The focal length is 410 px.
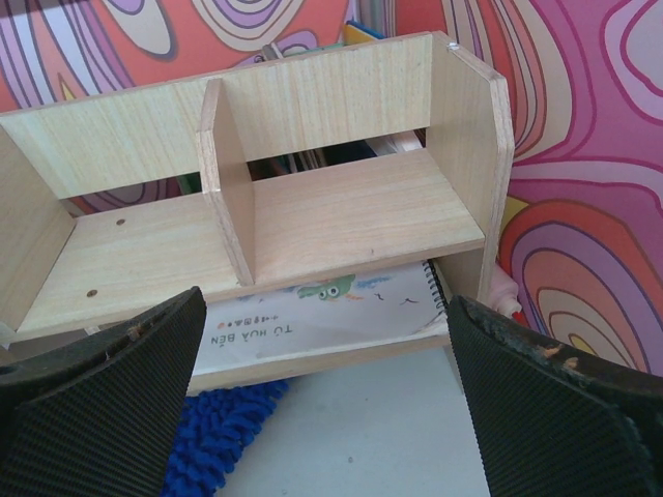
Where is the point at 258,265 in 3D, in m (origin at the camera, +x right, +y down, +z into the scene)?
(-0.057, 0.010, 0.326)

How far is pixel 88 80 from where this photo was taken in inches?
23.34

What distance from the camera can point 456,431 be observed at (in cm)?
45.6

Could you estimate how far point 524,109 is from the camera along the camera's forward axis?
40.2 cm

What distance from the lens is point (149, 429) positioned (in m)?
0.10

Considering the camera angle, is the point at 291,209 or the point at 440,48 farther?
the point at 291,209

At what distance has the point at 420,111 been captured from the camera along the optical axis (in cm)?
38.1

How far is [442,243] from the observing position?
31.6cm

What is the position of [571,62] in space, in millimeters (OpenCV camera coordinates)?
(198, -157, 334)

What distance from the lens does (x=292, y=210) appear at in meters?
0.37

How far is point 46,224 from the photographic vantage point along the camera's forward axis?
1.202 ft

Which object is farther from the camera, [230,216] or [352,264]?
[352,264]

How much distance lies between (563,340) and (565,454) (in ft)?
1.55

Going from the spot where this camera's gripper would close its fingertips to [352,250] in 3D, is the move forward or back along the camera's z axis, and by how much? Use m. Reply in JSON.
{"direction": "forward", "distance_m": 0.175}

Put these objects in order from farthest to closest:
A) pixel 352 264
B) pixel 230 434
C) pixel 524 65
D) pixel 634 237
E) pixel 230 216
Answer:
pixel 230 434, pixel 524 65, pixel 634 237, pixel 352 264, pixel 230 216

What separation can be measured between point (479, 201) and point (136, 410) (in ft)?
0.92

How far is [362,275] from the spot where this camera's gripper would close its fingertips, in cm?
30.1

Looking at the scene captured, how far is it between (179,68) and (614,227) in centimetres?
60.7

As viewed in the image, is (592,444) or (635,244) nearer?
(592,444)

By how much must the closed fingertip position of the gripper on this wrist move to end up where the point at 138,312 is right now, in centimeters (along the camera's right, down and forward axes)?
(-14.7, 2.8, 16.6)

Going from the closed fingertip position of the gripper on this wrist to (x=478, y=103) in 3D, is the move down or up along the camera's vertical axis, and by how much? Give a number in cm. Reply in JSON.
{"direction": "up", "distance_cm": 12.0}

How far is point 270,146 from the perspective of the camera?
0.38 m

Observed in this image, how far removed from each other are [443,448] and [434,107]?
0.35 m

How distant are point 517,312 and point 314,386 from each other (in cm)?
27.3

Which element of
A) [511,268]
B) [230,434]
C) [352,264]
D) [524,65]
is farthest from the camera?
[511,268]

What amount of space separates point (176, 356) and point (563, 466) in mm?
101

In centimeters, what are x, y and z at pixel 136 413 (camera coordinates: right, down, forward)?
(-4.6, 3.8, 9.7)
